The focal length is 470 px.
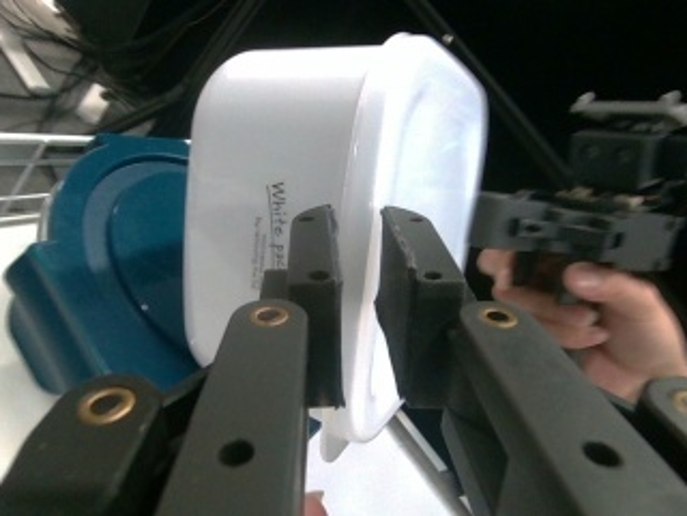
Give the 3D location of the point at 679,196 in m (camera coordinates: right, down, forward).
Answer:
(0.175, -0.032, 0.248)

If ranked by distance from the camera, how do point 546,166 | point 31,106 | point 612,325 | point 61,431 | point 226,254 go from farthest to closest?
point 31,106, point 546,166, point 612,325, point 226,254, point 61,431

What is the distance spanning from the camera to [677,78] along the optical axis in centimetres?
105.9

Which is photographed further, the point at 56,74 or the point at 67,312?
the point at 56,74

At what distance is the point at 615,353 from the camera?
28.0cm

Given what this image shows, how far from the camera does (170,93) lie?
135.9 centimetres

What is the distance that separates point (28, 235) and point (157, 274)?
3.78 inches

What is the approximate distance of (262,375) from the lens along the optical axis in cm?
6.4

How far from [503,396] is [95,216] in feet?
0.513

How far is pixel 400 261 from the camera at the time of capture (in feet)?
0.305

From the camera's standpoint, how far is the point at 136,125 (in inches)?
56.34

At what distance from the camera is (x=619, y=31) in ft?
3.550

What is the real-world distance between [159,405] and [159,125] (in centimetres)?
151.9

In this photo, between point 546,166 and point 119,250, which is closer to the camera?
point 119,250

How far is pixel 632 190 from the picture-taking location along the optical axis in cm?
24.5

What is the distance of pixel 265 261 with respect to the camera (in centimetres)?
15.1

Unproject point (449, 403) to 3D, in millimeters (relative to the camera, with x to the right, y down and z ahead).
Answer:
(19, 27, 86)

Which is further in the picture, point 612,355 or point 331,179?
point 612,355

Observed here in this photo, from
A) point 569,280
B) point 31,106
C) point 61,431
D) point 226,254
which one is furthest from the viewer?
point 31,106

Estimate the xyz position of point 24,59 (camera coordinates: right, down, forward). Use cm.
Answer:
(-103.2, -64.4, 144.8)

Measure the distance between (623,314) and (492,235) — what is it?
96 mm

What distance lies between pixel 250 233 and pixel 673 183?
22.1 cm

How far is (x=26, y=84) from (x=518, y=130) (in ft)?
4.847
